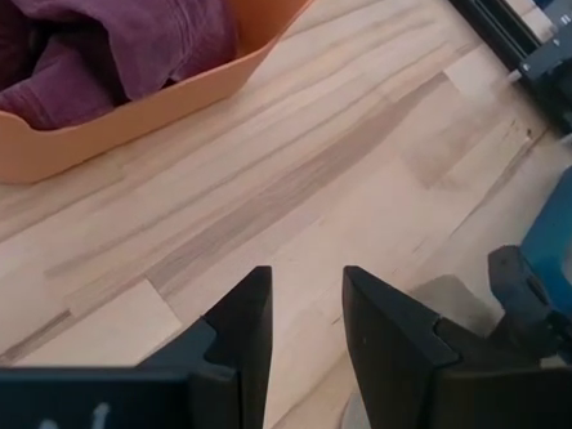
**Does the spot at pixel (x=531, y=311) sit beyond the 500 mm mark from the camera? Return a boolean.**
False

**Say whether the spot at pixel (x=85, y=54) is located less than 110 mm from the camera that shot this. Return a boolean.**
False

**If you measured straight from the spot at pixel (x=133, y=342) to the spot at pixel (x=531, y=311) with a ruler, what would you get (mm)?**
256 mm

**How far into the scene is the spot at pixel (x=133, y=342), counting from the camera (mm)?**
267 mm

**Guess how far the spot at pixel (x=296, y=397) is from the lens. Measure in mm.**
297 mm

**Estimate the distance between the camera and the spot at pixel (x=193, y=196). Measure in mm.**
321 mm

**i need the depth for the spot at pixel (x=509, y=123)
Measure in mm.**
526 mm

